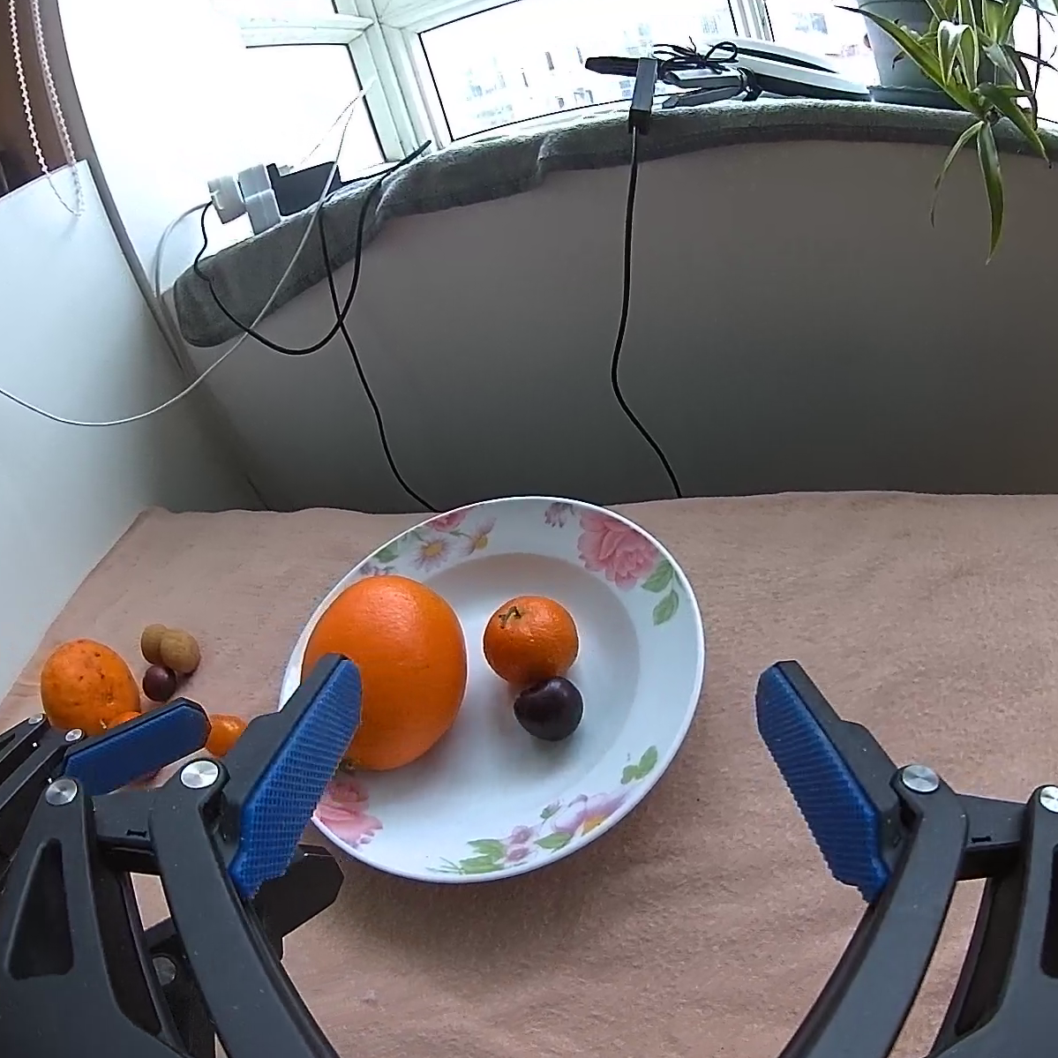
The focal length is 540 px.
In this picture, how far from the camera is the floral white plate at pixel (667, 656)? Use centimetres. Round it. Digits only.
19

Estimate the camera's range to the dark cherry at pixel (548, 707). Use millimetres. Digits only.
187

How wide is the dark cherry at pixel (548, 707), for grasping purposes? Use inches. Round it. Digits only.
1

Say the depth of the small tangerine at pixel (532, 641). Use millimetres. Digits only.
199

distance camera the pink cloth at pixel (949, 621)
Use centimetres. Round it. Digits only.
18

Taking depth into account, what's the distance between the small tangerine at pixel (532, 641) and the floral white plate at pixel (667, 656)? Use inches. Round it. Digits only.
2

